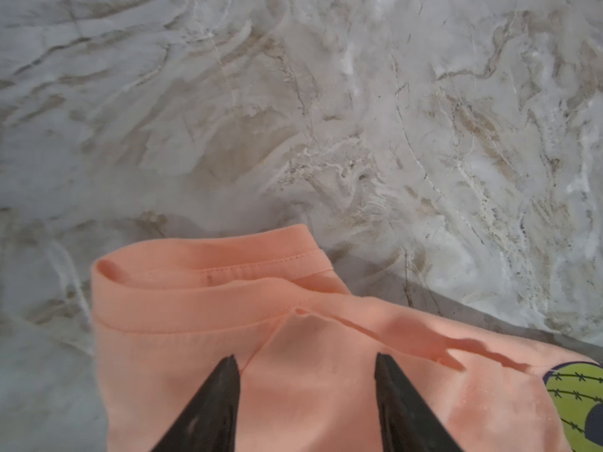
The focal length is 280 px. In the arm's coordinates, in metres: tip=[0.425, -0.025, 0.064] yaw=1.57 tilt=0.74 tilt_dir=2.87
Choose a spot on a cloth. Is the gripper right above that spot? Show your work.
Cloth: at (487, 372)
Going straight down, the gripper lands at: (281, 346)
Error right in the image ≈ 0.106 m
Error up in the image ≈ -0.013 m
Image right, in the arm's axes = (cos(yaw), sin(yaw)) = (cos(1.57), sin(1.57)) = (0.001, 1.000)
Image up, in the arm's axes = (-sin(yaw), cos(yaw)) = (-1.000, 0.001)
Move = error right × image right + error up × image up = 0.106 × (0.001, 1.000) + (-0.013) × (-1.000, 0.001) = (0.013, 0.106) m
Goal = tip + move = (0.425, -0.025) + (0.013, 0.106) = (0.438, 0.081) m
Distance to move = √(0.013² + 0.106²) = 0.107 m
Lined up (within 0.02 m)? 0.107 ≥ 0.02, so no
